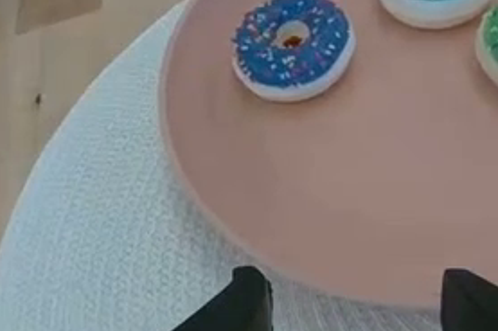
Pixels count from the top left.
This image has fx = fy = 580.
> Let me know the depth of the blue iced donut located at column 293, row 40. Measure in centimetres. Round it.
23 centimetres.
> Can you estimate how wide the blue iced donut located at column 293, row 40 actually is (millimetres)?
49 millimetres.
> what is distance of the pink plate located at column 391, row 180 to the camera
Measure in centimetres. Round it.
21 centimetres.
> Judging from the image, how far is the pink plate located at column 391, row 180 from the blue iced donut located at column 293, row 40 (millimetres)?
70 millimetres.
